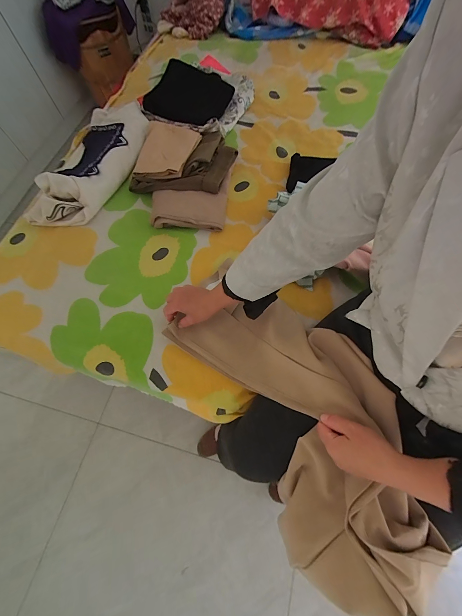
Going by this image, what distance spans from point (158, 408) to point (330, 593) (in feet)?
2.649

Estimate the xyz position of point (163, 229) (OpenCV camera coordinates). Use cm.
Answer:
(-18.2, -21.3, 70.9)

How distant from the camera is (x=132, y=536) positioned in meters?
0.857

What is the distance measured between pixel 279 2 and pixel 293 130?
61.9cm

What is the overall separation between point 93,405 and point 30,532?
423 millimetres

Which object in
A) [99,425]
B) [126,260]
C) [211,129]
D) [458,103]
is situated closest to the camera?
[458,103]

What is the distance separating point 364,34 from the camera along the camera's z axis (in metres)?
1.038

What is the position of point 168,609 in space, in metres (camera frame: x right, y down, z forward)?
(-0.185, 0.887, 0.769)

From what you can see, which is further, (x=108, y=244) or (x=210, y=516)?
(x=210, y=516)

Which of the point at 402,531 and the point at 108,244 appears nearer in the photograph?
the point at 402,531

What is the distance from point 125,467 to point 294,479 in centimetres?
75.5

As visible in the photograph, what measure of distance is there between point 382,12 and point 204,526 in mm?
1951

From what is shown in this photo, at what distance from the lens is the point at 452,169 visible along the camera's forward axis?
0.573 ft

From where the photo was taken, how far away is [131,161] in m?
0.837

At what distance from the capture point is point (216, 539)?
839mm

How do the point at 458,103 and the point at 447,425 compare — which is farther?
the point at 447,425

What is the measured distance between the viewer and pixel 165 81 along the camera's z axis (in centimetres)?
83.5

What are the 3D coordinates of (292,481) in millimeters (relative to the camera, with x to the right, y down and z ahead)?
(100, 283, 426)

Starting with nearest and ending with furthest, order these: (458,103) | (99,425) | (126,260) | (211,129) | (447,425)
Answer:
(458,103)
(447,425)
(126,260)
(211,129)
(99,425)

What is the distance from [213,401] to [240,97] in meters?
0.983

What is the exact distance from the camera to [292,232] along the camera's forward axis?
0.345 m

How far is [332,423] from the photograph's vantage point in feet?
1.242

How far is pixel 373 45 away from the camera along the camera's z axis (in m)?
1.062
